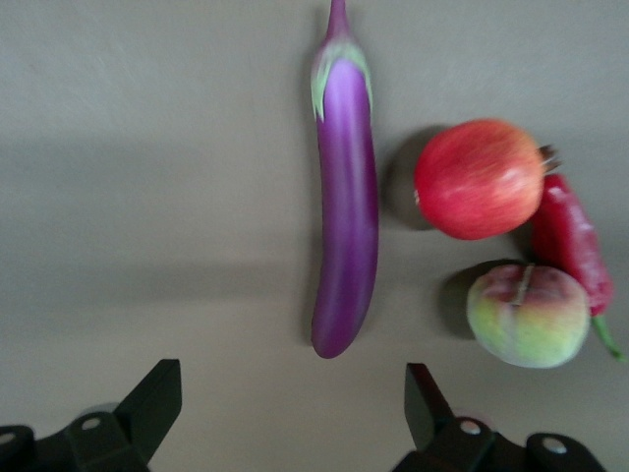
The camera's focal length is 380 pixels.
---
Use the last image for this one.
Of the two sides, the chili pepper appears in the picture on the right.
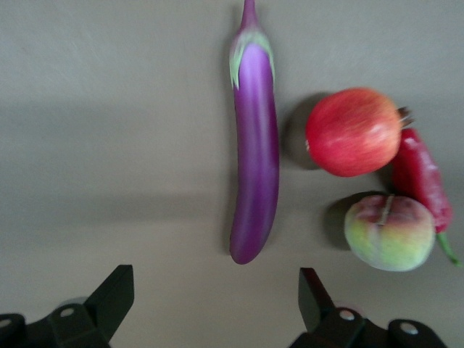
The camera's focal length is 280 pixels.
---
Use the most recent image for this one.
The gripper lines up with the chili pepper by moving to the right.
